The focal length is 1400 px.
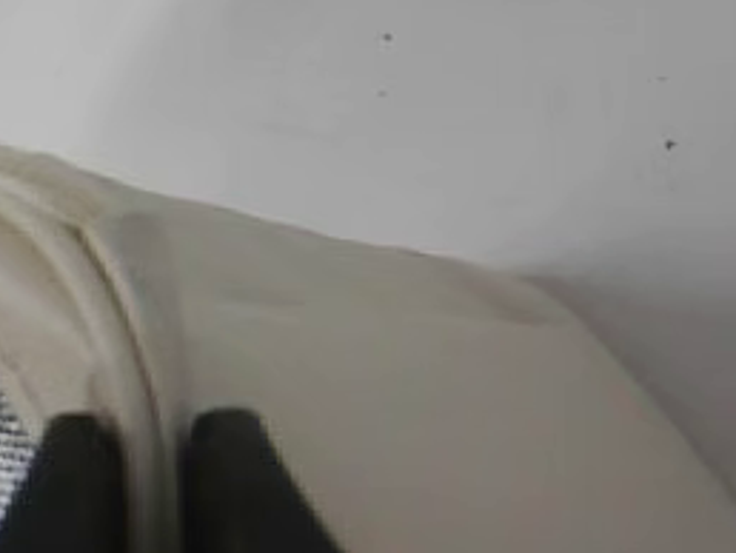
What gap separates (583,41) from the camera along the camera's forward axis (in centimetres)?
26.4

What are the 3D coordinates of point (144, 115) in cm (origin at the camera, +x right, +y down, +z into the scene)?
(-5.2, -3.8, 32.1)

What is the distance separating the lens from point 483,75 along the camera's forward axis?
0.898 ft

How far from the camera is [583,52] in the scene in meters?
0.264

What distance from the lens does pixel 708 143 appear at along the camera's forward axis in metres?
0.252

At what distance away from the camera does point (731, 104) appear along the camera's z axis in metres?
0.250

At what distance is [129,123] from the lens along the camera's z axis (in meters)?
0.322

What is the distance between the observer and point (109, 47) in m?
0.328

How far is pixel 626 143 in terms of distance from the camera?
0.259 metres

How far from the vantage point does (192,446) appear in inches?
4.23
